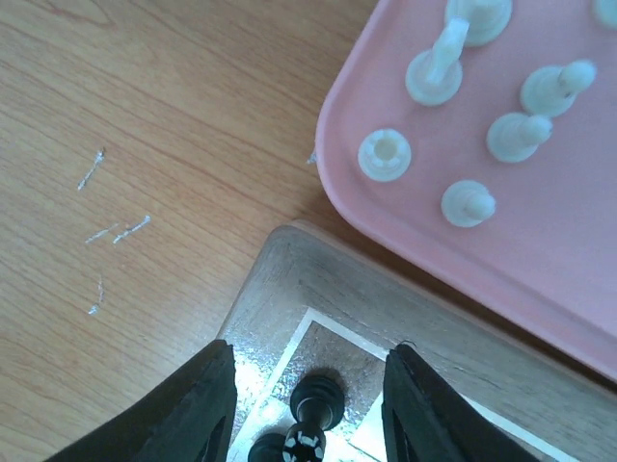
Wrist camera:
1. Where along the depth axis is the spot at pixel (524, 247), counting from the camera?
(1) 0.071 meters (2) 0.229 meters (3) 0.127 meters
(3)
2. Where along the depth axis is the spot at pixel (58, 38), counting from the camera?
(1) 0.282 meters (2) 0.152 meters
(2)
3. Where along the depth axis is the spot at pixel (36, 184), counting from the camera?
(1) 0.162 meters (2) 0.095 meters (3) 0.056 meters
(1)
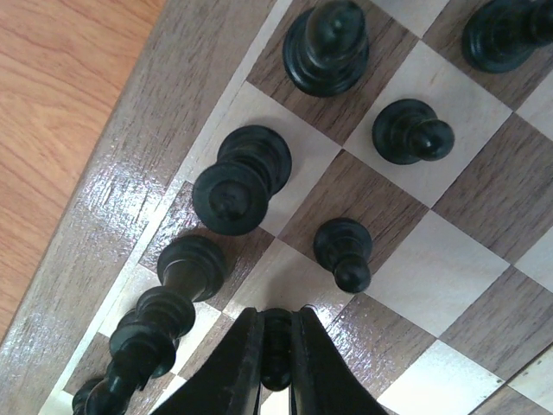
4. Where along the depth axis is the spot at pixel (424, 175), counting from the camera?
(1) 0.203 meters (2) 0.134 meters (3) 0.307 meters (4) 0.088 meters
(4)
5. Where along the depth axis is the spot at pixel (525, 77), counting from the camera?
(1) 0.151 meters (2) 0.080 meters (3) 0.537 meters (4) 0.285 meters
(2)
6. Where along the depth axis is the spot at pixel (473, 143), counting from the camera?
(1) 0.409 meters (2) 0.039 meters (3) 0.085 meters (4) 0.187 meters
(3)
